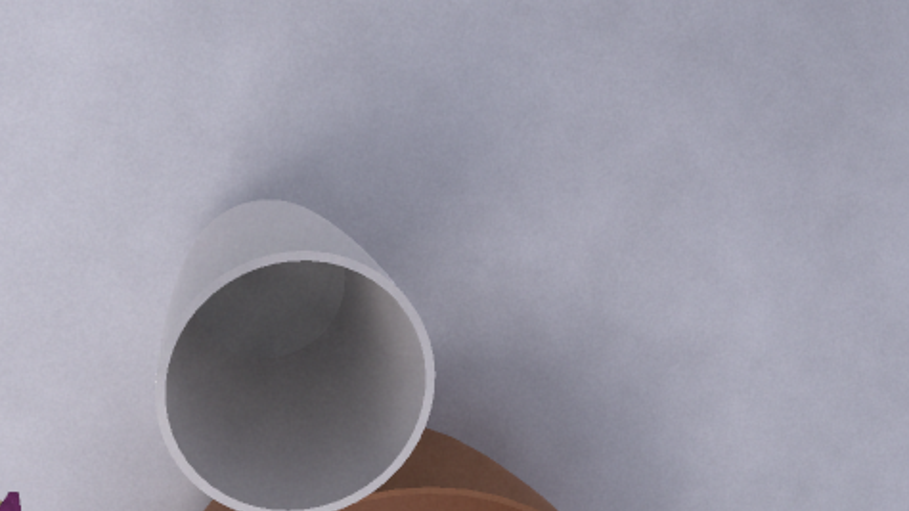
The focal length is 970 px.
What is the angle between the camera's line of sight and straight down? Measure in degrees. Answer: 20
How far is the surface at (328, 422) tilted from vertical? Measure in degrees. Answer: 3
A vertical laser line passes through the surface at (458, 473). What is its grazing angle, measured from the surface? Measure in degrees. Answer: 4
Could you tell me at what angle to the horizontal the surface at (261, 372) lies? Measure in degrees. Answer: 84
